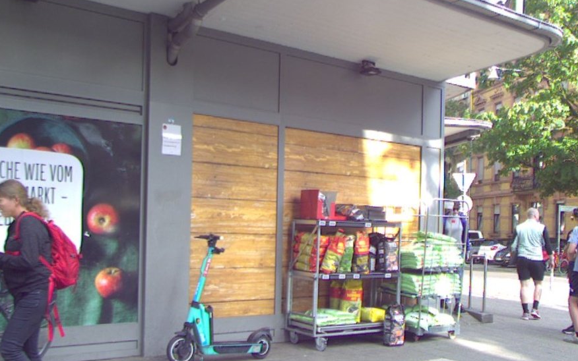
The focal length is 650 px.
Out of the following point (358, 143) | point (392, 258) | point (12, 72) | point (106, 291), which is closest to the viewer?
point (12, 72)

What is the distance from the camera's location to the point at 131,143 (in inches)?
258

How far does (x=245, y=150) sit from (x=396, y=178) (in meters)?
2.45

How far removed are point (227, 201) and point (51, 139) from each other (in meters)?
1.99

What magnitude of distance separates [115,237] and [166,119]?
4.18ft

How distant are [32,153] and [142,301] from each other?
1.73 m

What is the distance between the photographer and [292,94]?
7.84 metres

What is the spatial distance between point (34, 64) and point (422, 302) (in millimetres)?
5214

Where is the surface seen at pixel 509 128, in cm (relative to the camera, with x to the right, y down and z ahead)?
(1009, -226, 3057)

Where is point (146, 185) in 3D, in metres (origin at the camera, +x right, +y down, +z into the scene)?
(-1.43, 0.05, 6.59)

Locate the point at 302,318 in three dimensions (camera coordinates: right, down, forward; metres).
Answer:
(0.16, 1.54, 7.45)

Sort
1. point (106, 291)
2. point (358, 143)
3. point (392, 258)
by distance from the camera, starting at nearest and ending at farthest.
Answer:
point (106, 291)
point (392, 258)
point (358, 143)

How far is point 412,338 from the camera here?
8.02 meters

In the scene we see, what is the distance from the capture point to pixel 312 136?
26.3 feet

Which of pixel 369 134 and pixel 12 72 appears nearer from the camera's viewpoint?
pixel 12 72

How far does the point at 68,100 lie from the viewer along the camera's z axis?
6228mm

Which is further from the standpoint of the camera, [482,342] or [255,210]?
[482,342]

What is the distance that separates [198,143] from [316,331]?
92.8 inches

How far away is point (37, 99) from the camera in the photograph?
239 inches

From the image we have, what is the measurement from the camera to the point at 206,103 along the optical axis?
7.13m

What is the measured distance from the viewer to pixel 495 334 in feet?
28.2

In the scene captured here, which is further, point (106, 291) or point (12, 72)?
point (106, 291)

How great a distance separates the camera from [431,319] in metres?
7.99
